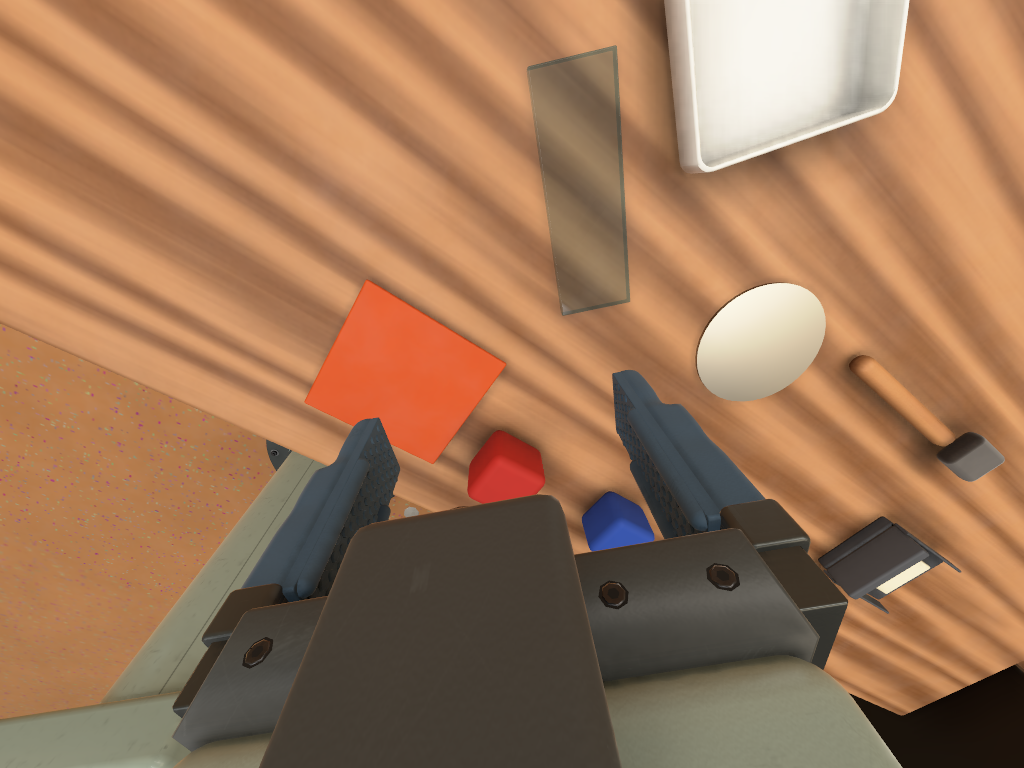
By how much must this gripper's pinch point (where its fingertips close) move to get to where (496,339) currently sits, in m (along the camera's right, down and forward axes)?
(-0.008, -0.054, 0.159)

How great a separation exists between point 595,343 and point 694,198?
0.417 ft

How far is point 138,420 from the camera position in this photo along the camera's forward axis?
1215mm

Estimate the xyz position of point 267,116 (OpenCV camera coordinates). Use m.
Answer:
(-0.156, -0.171, 0.240)

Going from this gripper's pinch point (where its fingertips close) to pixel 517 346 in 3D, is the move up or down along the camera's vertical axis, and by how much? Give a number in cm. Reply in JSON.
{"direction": "up", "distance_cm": 4.8}

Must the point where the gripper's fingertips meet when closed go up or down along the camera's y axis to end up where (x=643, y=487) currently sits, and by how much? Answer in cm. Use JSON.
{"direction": "down", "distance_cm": 1.8}

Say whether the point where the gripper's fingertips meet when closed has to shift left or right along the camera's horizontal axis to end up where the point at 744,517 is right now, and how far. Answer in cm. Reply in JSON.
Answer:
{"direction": "right", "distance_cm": 5.3}

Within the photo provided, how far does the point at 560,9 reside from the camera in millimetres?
223

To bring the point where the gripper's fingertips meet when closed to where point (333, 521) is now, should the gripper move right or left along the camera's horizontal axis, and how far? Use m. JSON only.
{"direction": "left", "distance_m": 0.045}

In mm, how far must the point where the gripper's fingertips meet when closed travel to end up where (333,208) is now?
215

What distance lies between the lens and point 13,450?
124.5cm

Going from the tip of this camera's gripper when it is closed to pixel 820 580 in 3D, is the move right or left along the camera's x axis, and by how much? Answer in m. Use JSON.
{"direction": "right", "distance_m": 0.060}

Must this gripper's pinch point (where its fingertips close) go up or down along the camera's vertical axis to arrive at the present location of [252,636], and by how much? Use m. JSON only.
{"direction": "down", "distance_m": 0.029}

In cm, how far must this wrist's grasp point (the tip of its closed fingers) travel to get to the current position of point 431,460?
22.9

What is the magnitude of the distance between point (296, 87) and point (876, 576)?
69.2 centimetres

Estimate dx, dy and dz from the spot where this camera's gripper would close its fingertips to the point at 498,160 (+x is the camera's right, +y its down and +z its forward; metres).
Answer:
(-0.005, -0.169, 0.099)

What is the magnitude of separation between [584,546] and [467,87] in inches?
17.44

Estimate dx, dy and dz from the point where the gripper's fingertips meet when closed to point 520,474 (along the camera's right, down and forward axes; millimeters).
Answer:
(12, 61, 164)

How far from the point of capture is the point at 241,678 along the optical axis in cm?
6.1

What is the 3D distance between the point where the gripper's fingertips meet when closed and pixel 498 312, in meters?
0.166
